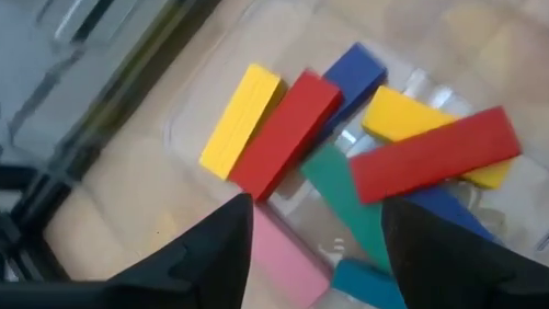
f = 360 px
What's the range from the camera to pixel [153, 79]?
26 cm
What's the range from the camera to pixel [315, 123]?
19 cm
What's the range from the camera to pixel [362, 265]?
19 cm
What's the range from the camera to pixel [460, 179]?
18 cm
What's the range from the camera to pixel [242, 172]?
20 cm
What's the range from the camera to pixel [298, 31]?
23 cm
